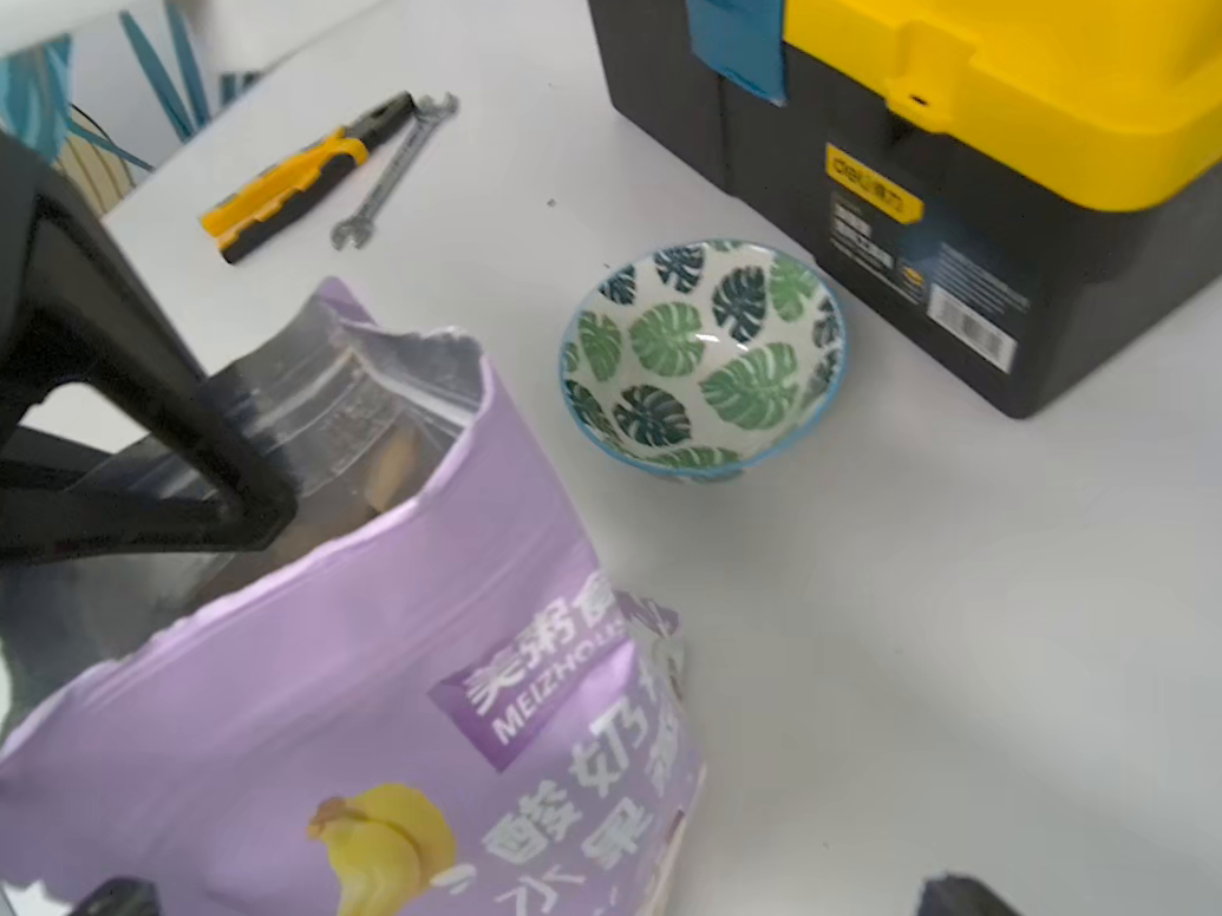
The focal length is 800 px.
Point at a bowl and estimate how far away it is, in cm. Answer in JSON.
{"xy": [699, 361], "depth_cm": 39.8}
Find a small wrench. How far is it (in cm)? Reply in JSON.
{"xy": [353, 233], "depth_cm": 53.7}
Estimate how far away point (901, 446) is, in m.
0.357
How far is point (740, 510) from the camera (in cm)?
36.2
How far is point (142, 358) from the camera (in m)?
0.142
